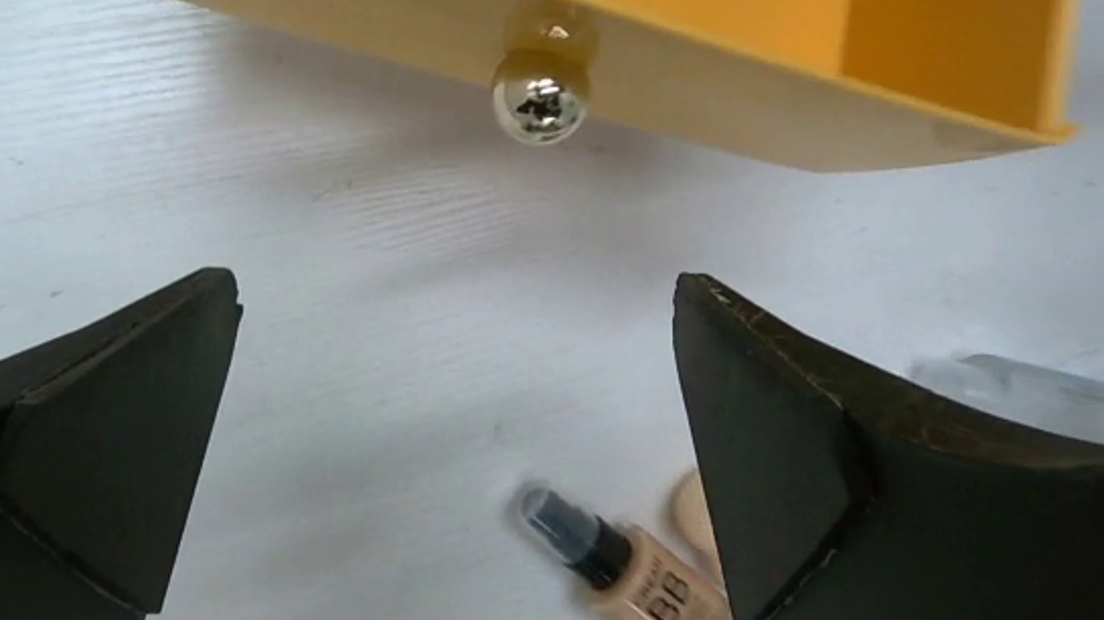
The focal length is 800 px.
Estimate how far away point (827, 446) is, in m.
0.082
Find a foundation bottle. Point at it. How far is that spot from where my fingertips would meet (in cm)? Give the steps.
Where the fingertips would meet: at (450, 289), depth ≈ 14.9 cm
Foundation bottle: at (663, 602), depth ≈ 29.4 cm
Forward = object depth − fingertip depth = 29.4 − 14.9 = 14.5 cm
Right of the fingertips ≈ 7.4 cm
Down from the fingertips ≈ 13.3 cm
Total distance = √(forward² + right² + down²) = √(14.5² + 7.4² + 13.3²) = 21.0 cm
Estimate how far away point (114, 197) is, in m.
0.287
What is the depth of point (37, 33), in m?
0.283
